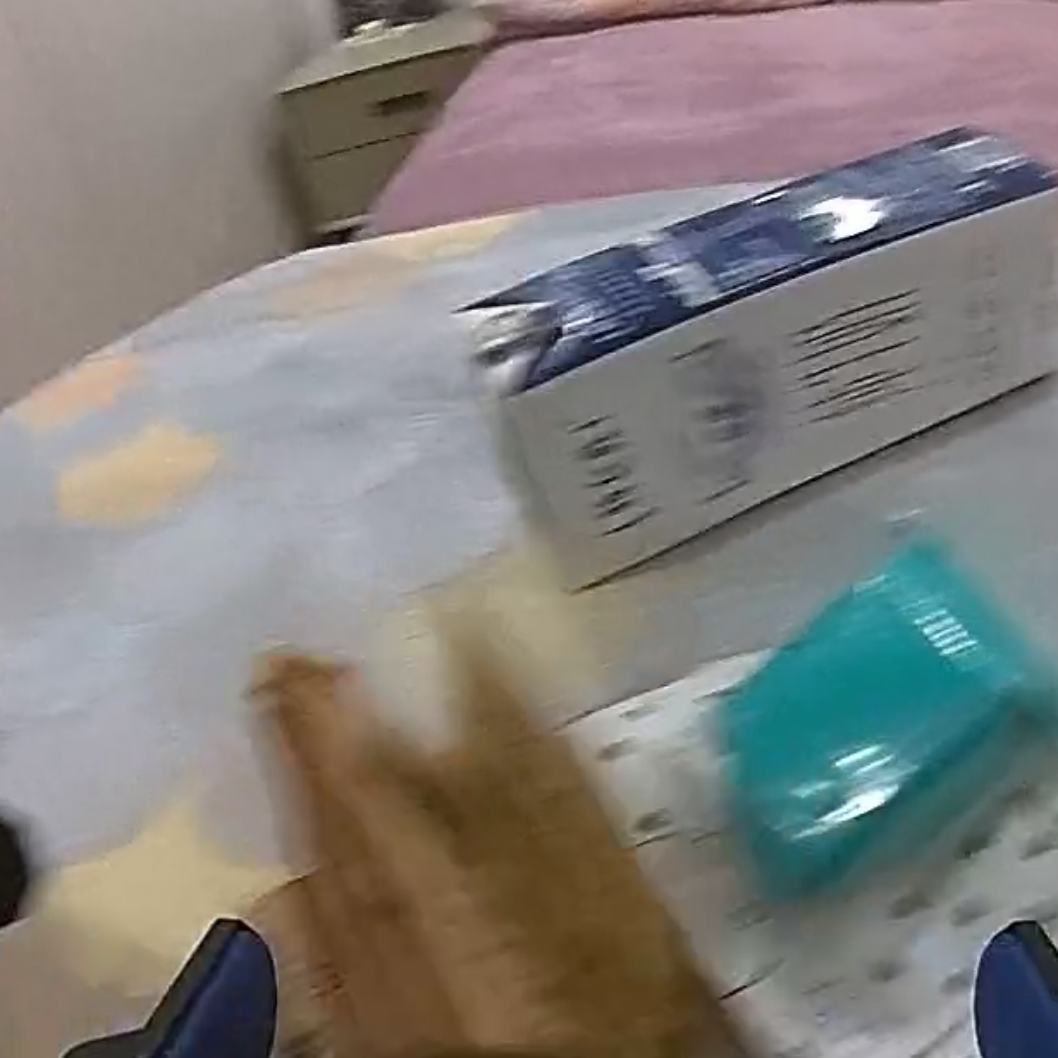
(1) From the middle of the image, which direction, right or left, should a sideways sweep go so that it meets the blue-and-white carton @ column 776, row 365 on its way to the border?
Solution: right
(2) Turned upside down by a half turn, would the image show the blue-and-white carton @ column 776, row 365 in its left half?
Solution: yes
